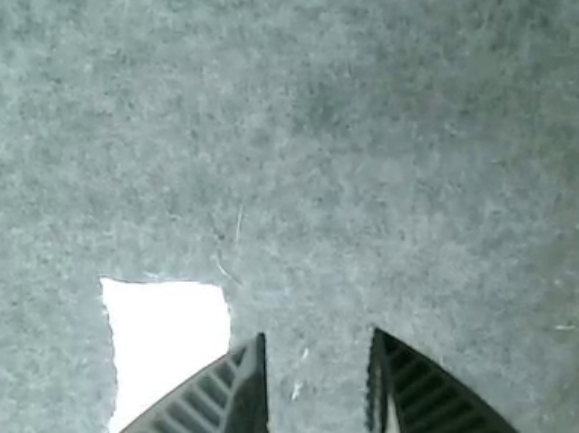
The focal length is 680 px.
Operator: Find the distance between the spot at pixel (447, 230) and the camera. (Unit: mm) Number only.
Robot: 188
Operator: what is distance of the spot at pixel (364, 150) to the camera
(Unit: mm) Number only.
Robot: 185
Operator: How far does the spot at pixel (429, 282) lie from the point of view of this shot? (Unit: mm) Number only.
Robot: 191
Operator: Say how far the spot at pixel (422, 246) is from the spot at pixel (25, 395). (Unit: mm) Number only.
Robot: 124
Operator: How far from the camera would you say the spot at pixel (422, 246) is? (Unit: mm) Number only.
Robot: 189
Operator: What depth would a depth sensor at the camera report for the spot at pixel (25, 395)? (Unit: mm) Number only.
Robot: 204
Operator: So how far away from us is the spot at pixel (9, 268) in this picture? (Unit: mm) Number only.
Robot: 196
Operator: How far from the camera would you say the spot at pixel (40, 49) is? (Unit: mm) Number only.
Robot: 184
